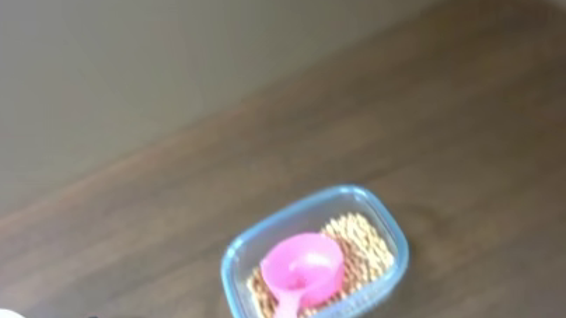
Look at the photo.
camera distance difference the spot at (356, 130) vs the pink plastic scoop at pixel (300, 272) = 15.1 cm
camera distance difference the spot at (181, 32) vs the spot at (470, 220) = 15.1 cm
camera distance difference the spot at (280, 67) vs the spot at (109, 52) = 10.0 cm
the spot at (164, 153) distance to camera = 66.1 cm
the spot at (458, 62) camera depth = 60.7 cm
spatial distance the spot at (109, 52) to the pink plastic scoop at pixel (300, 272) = 36.3 cm
